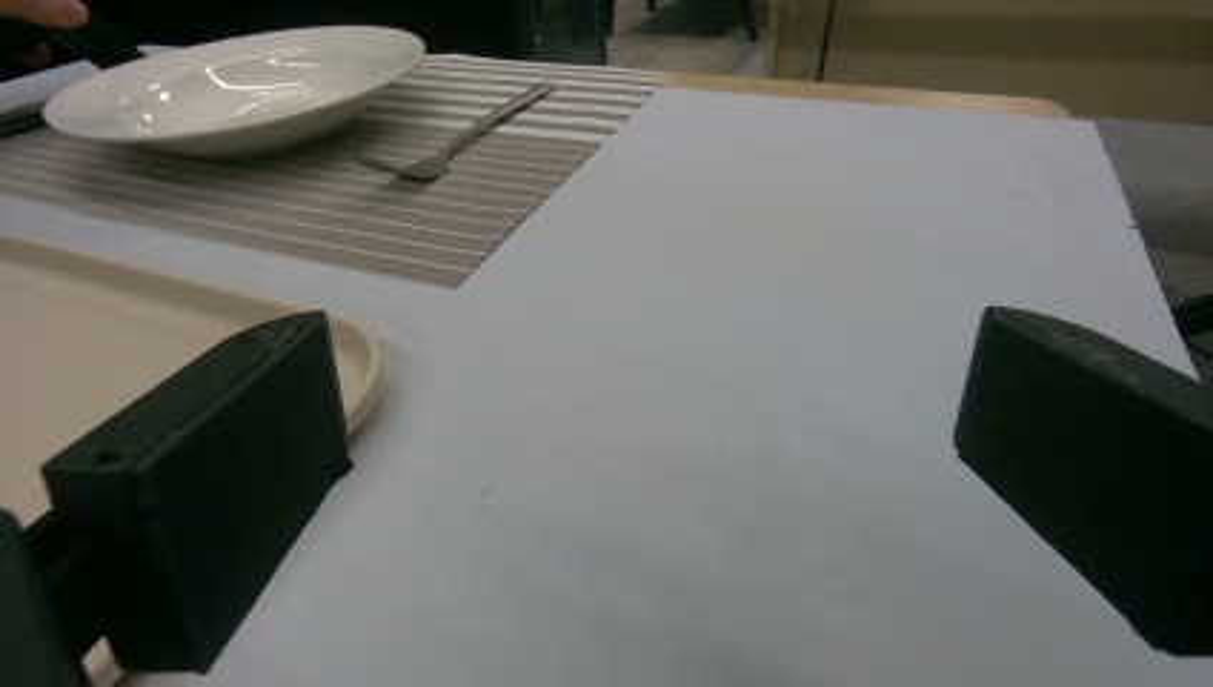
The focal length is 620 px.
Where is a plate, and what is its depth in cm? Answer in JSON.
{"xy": [236, 87], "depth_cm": 43.2}
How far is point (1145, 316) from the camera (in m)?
0.208
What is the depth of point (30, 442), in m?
0.187
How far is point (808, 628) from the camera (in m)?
0.133
